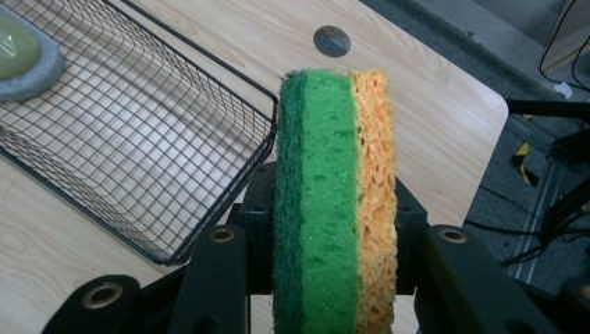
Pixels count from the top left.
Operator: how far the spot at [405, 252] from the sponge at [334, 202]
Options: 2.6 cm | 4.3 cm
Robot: 2.6 cm
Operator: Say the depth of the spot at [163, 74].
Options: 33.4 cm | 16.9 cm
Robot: 33.4 cm
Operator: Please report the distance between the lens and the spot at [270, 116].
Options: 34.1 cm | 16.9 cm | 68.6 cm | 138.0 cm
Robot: 34.1 cm
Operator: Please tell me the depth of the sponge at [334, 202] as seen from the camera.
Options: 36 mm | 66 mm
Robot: 66 mm
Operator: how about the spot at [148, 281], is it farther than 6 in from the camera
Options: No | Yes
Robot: Yes
